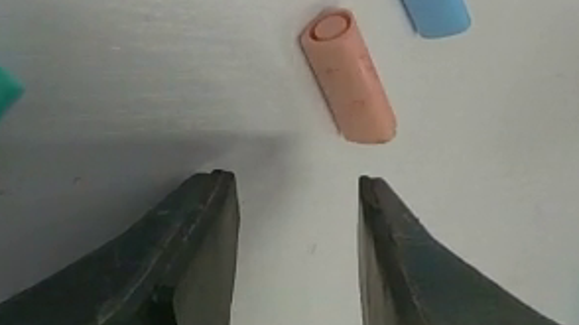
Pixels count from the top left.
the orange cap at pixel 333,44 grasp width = 11 mm
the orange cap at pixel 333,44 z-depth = 156 mm
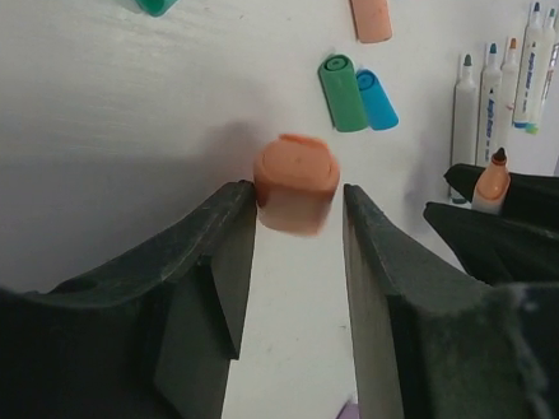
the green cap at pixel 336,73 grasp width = 12 mm
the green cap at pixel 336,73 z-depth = 178 mm
